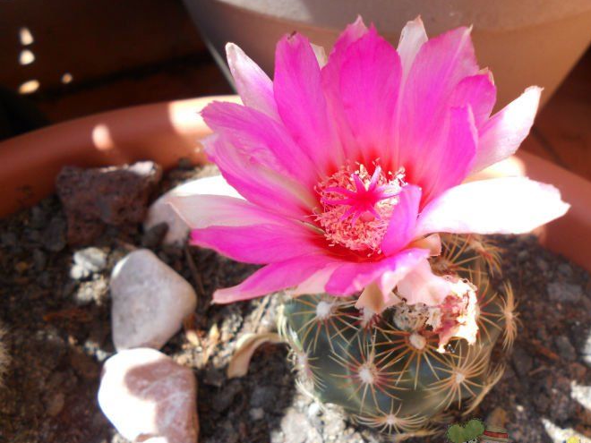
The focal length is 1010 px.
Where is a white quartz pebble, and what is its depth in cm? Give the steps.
Pixel: (148, 302)
Endpoints: (144, 346), (150, 251)
Apparent span = sqrt((150 - 144)^2 + (346 - 251)^2) = 95 px
Actual span ≈ 2.3 cm
Depth = focal length * actual span / apparent span = 1010 * 2.3 / 95 = 24.5 cm
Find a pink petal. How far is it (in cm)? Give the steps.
Pixel: (432, 99)
Endpoints: (408, 182), (453, 29)
Apparent span = sqrt((453 - 408)^2 + (182 - 29)^2) = 159 px
Actual span ≈ 2.8 cm
Depth = focal length * actual span / apparent span = 1010 * 2.8 / 159 = 17.8 cm
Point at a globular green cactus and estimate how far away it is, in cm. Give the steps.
Pixel: (403, 346)
Endpoints: (299, 377), (516, 314)
Apparent span = sqrt((516 - 299)^2 + (377 - 314)^2) = 226 px
Actual span ≈ 4.5 cm
Depth = focal length * actual span / apparent span = 1010 * 4.5 / 226 = 20.1 cm
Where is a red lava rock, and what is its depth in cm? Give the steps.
Pixel: (105, 197)
Endpoints: (64, 213), (161, 175)
Apparent span = sqrt((161 - 64)^2 + (213 - 175)^2) = 104 px
Actual span ≈ 2.6 cm
Depth = focal length * actual span / apparent span = 1010 * 2.6 / 104 = 25.2 cm
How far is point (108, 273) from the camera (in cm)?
25.5
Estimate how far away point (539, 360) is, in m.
0.245
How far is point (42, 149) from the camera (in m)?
0.258
